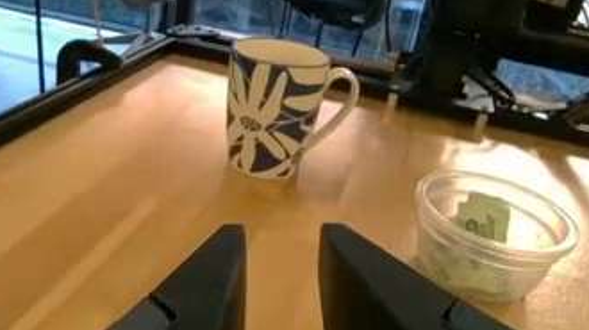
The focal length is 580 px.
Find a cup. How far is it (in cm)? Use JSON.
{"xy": [282, 72], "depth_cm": 46.4}
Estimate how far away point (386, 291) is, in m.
0.08
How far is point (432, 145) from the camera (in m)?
0.64
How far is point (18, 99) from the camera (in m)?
2.69
